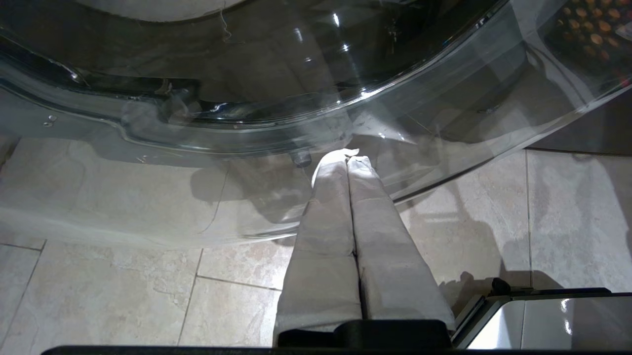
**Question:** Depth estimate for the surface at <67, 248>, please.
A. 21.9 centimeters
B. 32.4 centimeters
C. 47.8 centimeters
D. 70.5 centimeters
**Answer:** D.

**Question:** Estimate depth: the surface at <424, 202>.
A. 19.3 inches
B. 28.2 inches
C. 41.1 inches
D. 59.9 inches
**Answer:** B.

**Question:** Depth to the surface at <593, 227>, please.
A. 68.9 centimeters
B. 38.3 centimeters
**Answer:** A.

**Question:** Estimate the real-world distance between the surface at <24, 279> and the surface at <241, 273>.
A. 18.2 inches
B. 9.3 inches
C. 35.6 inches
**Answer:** A.

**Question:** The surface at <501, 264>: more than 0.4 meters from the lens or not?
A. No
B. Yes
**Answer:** B.

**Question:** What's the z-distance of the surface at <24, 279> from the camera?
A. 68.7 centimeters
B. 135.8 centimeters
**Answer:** A.

